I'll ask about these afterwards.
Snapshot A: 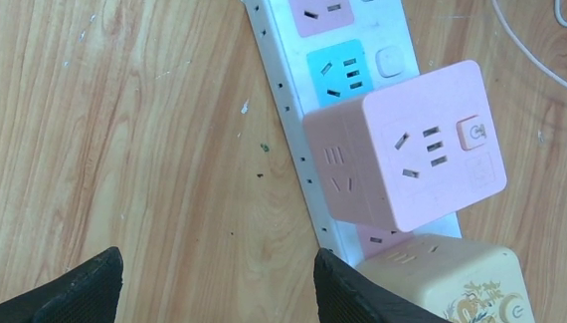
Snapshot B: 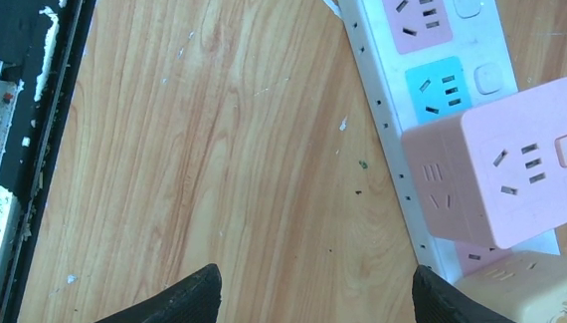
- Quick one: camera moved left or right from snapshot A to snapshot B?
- Left
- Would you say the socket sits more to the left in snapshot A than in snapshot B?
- Yes
